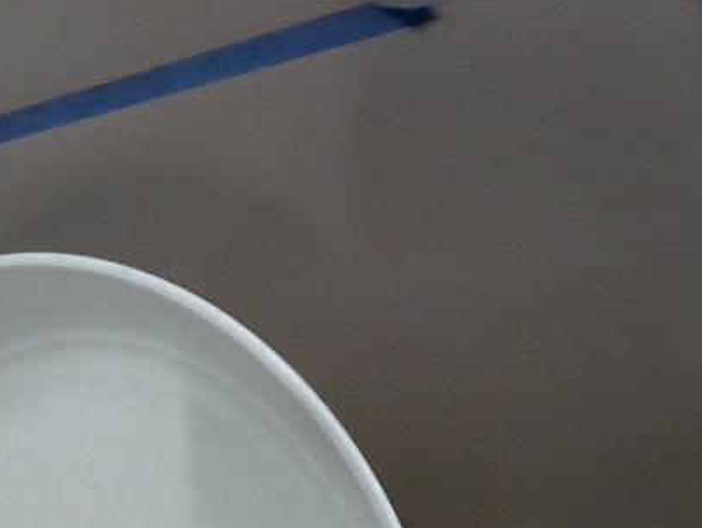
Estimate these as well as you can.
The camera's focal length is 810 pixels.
the point at (460, 372) further than 10cm from cam
Write 1 for yes and 0 for no.
1
How far away from the viewer does the point at (452, 298) sit (cm)? Digits only.
22.3
Find the difference in distance from the camera, the point at (164, 206) versus the point at (692, 316). Answer in cm. Digits only.
6.1
